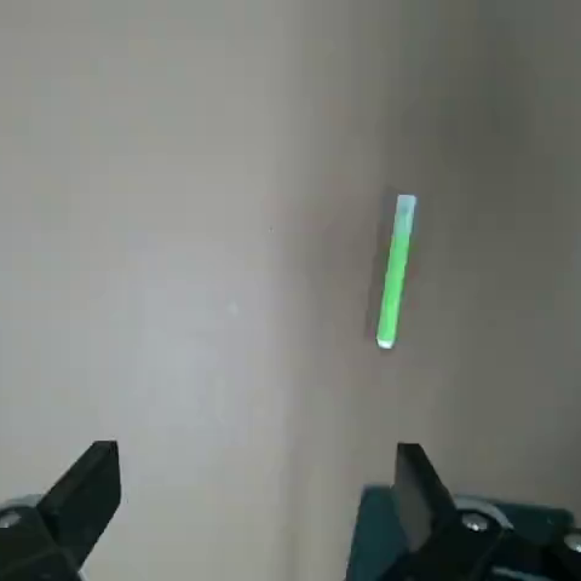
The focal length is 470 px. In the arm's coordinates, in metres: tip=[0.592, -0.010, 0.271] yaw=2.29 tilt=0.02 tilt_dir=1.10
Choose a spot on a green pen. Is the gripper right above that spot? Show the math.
Green pen: pixel (406, 202)
Spot straight below the gripper: (279, 311)
Offset right in the image ≈ 0.109 m
Offset up in the image ≈ 0.095 m
Image right, in the arm's axes = (cos(yaw), sin(yaw)) = (cos(2.29), sin(2.29)) = (-0.659, 0.752)
Image up, in the arm's axes = (-sin(yaw), cos(yaw)) = (-0.752, -0.659)
Move = offset right * image right + offset up * image up = 0.109 * (-0.659, 0.752) + 0.095 * (-0.752, -0.659) = (-0.143, 0.019) m
New position = tip + move = (0.592, -0.010) + (-0.143, 0.019) = (0.449, 0.009) m
Distance to move = sqrt((-0.143)^2 + 0.019^2) = 0.144 m
Lined up (within 0.02 m)? 0.144 >= 0.02, so no
